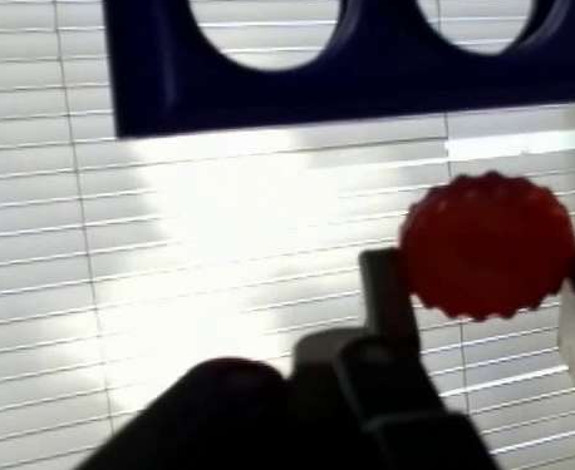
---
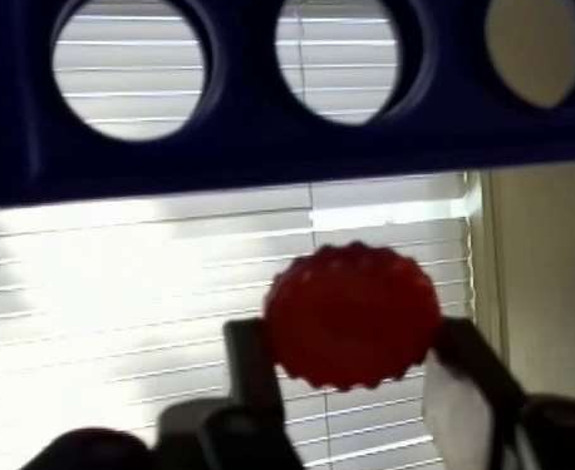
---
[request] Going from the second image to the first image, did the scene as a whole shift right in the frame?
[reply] yes
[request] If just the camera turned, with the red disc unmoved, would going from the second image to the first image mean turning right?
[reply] no
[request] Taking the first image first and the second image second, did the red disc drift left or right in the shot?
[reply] left
